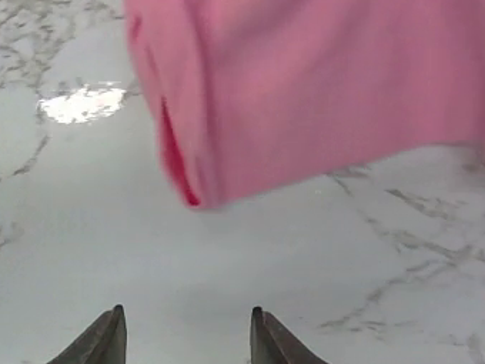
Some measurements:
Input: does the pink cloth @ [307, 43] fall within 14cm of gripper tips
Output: Yes.
